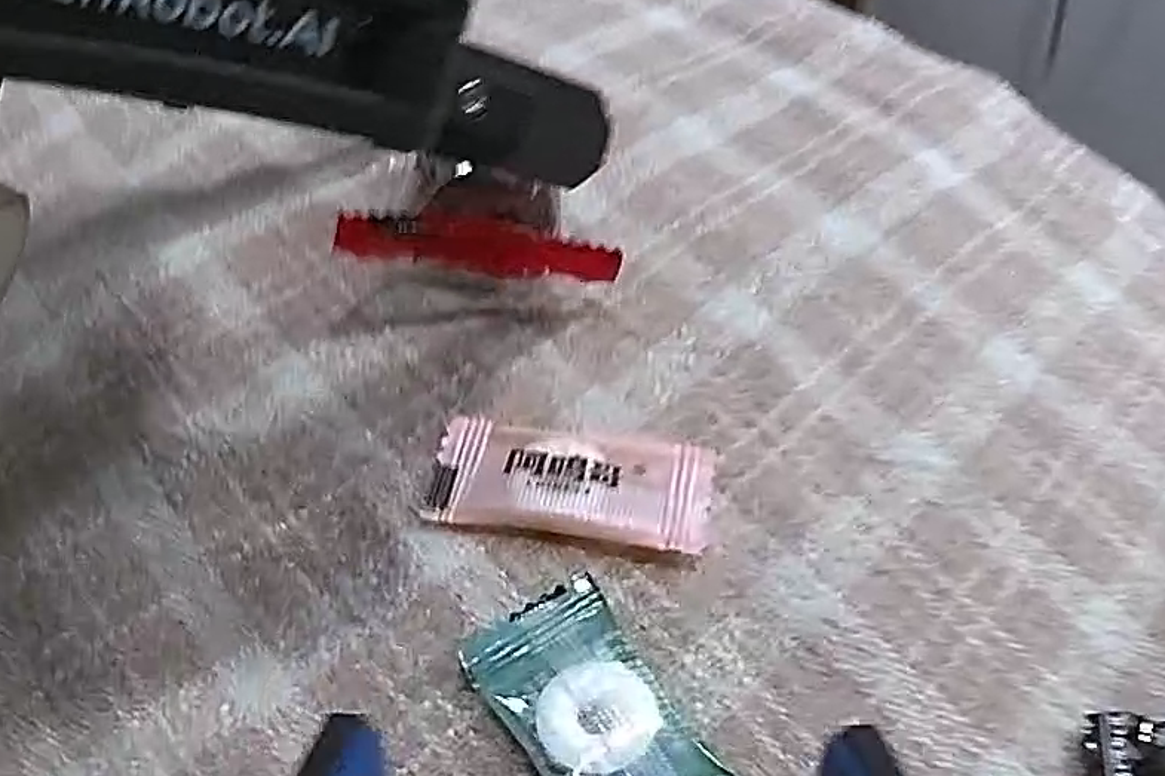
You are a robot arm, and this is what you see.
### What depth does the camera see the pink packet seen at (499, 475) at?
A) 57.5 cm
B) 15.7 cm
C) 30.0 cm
B

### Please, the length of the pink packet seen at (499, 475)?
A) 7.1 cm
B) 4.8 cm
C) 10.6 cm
B

